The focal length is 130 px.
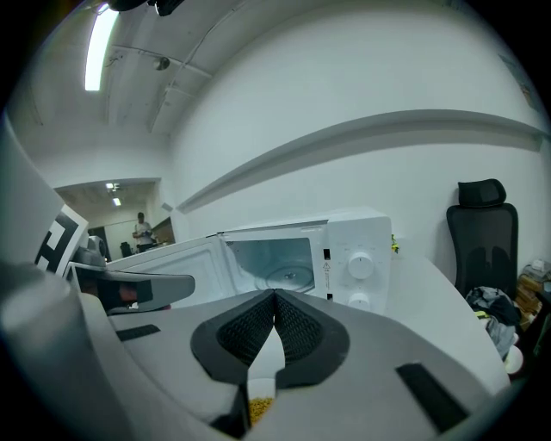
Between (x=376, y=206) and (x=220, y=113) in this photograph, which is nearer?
(x=376, y=206)

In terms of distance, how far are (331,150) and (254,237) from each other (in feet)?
2.74

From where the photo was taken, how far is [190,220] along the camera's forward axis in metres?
2.08

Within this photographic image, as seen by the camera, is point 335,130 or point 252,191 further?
point 252,191

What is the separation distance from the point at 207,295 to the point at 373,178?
1033 millimetres

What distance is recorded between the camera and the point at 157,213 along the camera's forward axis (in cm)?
300.3

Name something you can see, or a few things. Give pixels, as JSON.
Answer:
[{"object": "food", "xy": [258, 404]}]

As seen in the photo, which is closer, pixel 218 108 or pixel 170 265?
pixel 170 265

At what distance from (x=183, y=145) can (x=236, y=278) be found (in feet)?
7.45

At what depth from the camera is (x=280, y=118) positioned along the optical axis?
781 mm

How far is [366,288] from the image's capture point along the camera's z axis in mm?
177

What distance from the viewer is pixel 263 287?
0.41m

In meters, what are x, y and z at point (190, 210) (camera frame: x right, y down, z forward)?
(-1.476, -0.228, 2.024)

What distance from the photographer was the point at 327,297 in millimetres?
252

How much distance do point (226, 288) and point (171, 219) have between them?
266.1 centimetres

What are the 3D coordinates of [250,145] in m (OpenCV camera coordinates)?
(-0.201, -0.639, 0.955)

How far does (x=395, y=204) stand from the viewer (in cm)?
63.7

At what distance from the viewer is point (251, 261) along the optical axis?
529 millimetres
